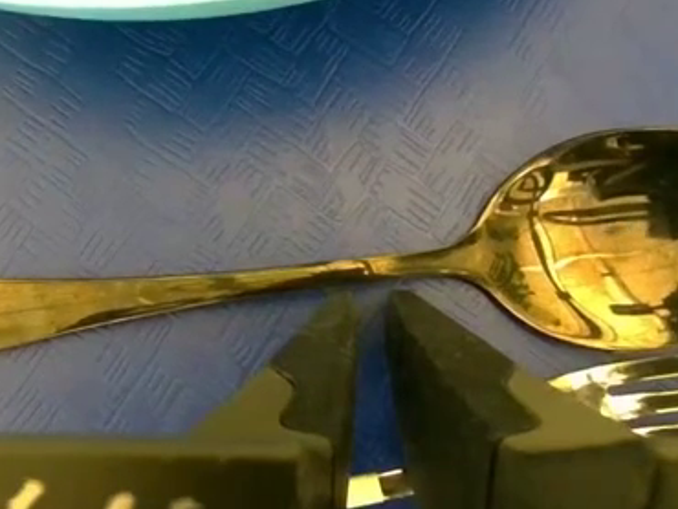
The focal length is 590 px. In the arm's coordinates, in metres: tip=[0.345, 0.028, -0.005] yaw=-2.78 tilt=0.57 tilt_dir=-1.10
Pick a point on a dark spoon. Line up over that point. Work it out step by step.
Dark spoon: at (327, 273)
Where the gripper would land: (367, 311)
Offset right in the picture ≈ -0.007 m
Offset up in the picture ≈ 0.007 m
Picture right, in the arm's axes = (cos(yaw), sin(yaw)) = (cos(-2.78), sin(-2.78)) = (-0.935, -0.354)
Picture up, in the arm's axes = (-sin(yaw), cos(yaw)) = (0.354, -0.935)
Move = offset right × picture right + offset up × picture up = -0.007 × (-0.935, -0.354) + 0.007 × (0.354, -0.935) = (0.009, -0.004) m
New position = tip + move = (0.345, 0.028) + (0.009, -0.004) = (0.354, 0.024) m
Length of the move = √(0.009² + (-0.004)²) = 0.010 m
Lined up before the move (within 0.02 m)? 0.010 < 0.02, so yes
